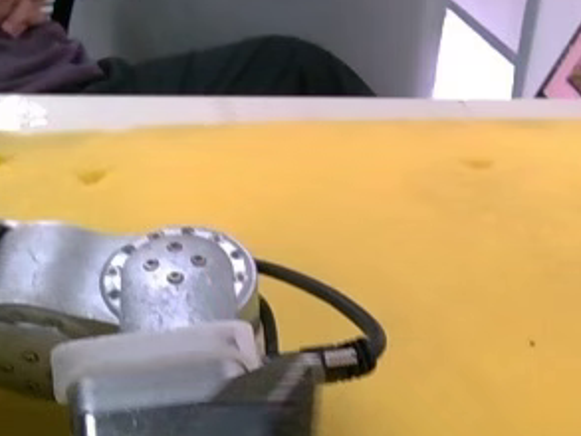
In this picture, how far from the camera is the surface at <104, 133>?
1: 21.5 inches
2: 11.0 inches
Answer: 1
The surface at <72, 66> — depth?
1: 47.7 inches
2: 22.9 inches
3: 11.0 inches
Answer: 1
So how far away from us is the surface at <123, 252> in this picture?
1: 5.6 inches
2: 11.7 inches
3: 2.7 inches
4: 24.3 inches
Answer: 2
Less than 20 inches between the lens and the surface at <119, 244>?
1: Yes
2: No
Answer: 1
How far is the surface at <318, 373> from me, looking through this camera?
1: 0.8 inches
2: 1.8 inches
3: 3.9 inches
4: 8.3 inches
Answer: 3
Could you check which is nearer to the camera, the surface at <78, 78> or the surface at <248, 397>?
1: the surface at <248, 397>
2: the surface at <78, 78>
Answer: 1
